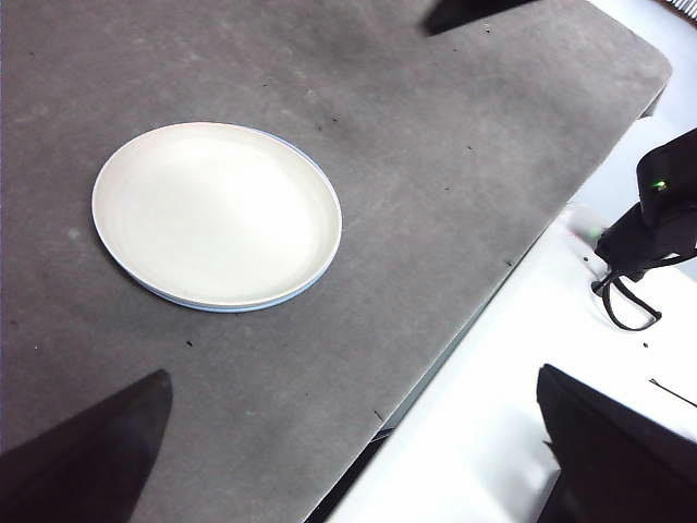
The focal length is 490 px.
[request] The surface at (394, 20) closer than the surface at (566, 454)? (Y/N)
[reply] N.
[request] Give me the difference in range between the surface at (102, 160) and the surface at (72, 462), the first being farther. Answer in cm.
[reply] Approx. 36.6cm.
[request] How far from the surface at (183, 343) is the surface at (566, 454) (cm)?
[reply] Approx. 33.0cm.
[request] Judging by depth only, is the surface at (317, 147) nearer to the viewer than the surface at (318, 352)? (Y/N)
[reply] N.
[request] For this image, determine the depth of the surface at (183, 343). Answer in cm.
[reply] Approx. 38.3cm.
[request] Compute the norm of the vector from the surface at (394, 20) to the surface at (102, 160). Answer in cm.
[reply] Approx. 44.2cm.
